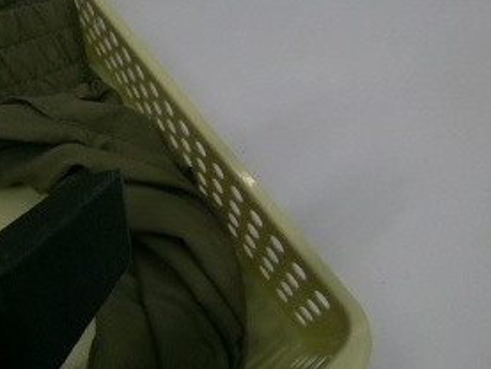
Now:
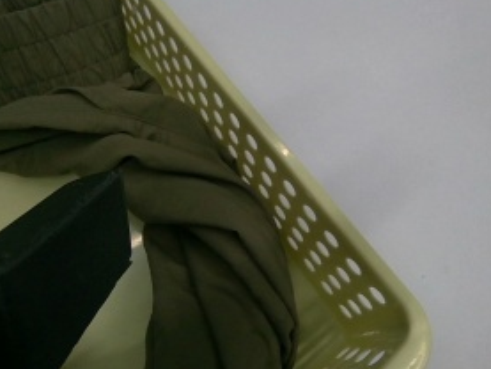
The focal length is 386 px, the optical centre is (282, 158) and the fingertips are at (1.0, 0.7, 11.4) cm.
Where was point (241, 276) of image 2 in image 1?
[188, 283]
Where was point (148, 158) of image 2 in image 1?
[96, 167]
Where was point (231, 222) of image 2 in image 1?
[176, 229]
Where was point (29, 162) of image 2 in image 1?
out of view
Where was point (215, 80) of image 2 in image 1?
[164, 88]
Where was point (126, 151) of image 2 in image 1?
[74, 160]
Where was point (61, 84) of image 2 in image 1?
[11, 94]
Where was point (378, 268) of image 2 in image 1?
[321, 272]
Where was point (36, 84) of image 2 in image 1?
out of view
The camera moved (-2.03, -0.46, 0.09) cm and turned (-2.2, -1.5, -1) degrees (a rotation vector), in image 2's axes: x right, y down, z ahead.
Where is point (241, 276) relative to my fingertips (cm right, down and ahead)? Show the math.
In image 1: (188, 283)
Lens distortion: small
With the camera's turn undone = (188, 283) rotated by (2.2, 1.5, 1) degrees = (198, 265)
Parallax in x = 198 − 241 = -43 px
Pixels from centre = 198 − 282 = -84 px
Depth = (focal length × move right − pixels from centre × move ahead) / parallax = (386 × (-2.03) − (-84) × 0.09) / (-43) = (-783.58 − (-7.56)) / (-43) = -776.02 / (-43) = 18.0 cm
Right of the camera = (x − centre x) × depth / focal length = (241 − 282) × 18.0 / 386 = -1.9 cm
Down from the camera = (y − centre y) × depth / focal length = (276 − 158) × 18.0 / 386 = 5.5 cm
From the fingertips = (right, down, depth) − fingertips = (-1.9, 5.5, 18.0) − (1.0, 0.7, 11.4) = (-2.9, 4.8, 6.6) cm
Between the fingers? no
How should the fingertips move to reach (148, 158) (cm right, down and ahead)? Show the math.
In image 1: (96, 167)
Lens distortion: small
With the camera's turn undone = (96, 167) rotated by (2.2, 1.5, 1) degrees = (108, 149)
Parallax in x = 108 − 148 = -40 px
Pixels from centre = 108 − 282 = -174 px
Depth = (focal length × move right − pixels from centre × move ahead) / parallax = (386 × (-2.03) − (-174) × 0.09) / (-40) = (-783.58 − (-15.66)) / (-40) = -767.92 / (-40) = 19.2 cm
Right of the camera = (x − centre x) × depth / focal length = (148 − 282) × 19.2 / 386 = -6.7 cm
Down from the camera = (y − centre y) × depth / focal length = (158 − 158) × 19.2 / 386 = 0.0 cm
From the fingertips = (right, down, depth) − fingertips = (-6.7, 0.0, 19.2) − (1.0, 0.7, 11.4) = (-7.7, -0.7, 7.8) cm
Between the fingers? no
